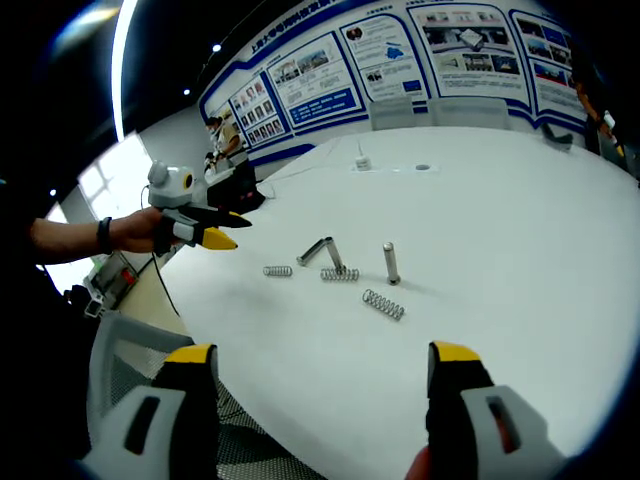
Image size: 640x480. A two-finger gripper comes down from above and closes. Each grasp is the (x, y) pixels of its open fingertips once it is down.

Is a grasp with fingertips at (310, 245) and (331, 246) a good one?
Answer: No

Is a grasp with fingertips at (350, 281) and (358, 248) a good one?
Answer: No

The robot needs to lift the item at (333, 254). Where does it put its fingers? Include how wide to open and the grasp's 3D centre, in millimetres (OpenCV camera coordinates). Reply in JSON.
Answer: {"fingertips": [[323, 257], [348, 259]], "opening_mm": 39, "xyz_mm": [16, 14, 282]}

